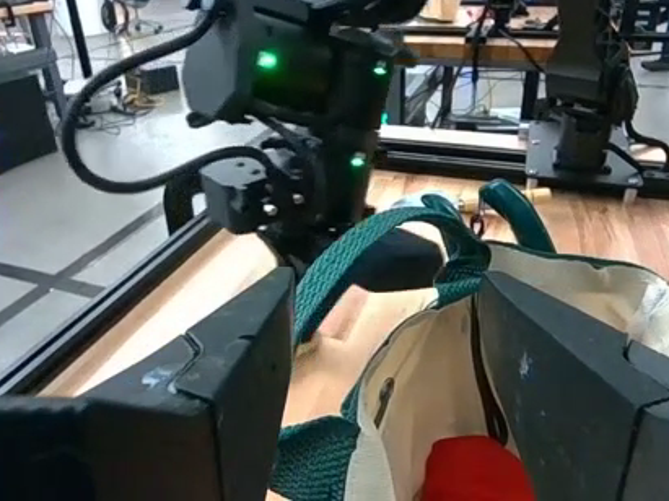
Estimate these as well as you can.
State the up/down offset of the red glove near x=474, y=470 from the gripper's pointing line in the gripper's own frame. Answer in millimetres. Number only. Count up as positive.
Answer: -146
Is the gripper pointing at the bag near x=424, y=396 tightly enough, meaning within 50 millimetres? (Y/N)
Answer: N
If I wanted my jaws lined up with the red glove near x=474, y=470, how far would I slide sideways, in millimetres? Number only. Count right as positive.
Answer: +51
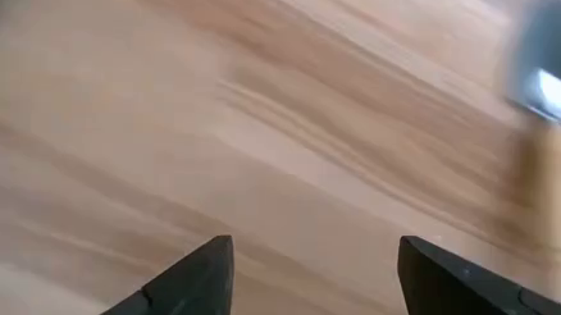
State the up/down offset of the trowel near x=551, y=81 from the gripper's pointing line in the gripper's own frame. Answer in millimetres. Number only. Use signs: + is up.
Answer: +25
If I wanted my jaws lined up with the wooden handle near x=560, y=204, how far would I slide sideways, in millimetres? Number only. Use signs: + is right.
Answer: +143
